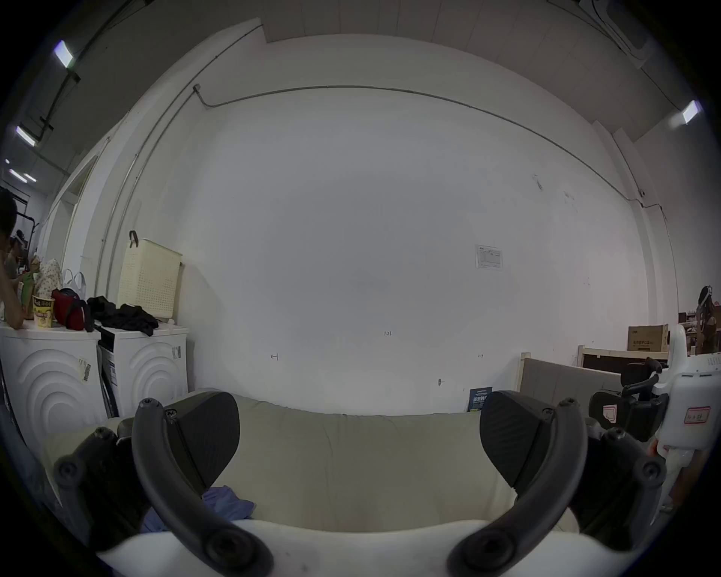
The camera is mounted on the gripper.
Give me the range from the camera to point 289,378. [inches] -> approx. 44.7 inches
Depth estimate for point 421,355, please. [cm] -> approx. 117.2 centimetres
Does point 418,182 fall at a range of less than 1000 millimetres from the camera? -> no
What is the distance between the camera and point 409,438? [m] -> approx. 0.803 metres
